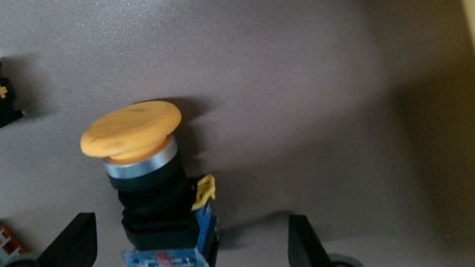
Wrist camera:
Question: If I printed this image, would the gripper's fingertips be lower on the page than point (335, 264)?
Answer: no

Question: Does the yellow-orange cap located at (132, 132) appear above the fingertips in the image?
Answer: yes

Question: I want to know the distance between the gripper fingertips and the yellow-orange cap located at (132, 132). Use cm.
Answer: about 6.8cm

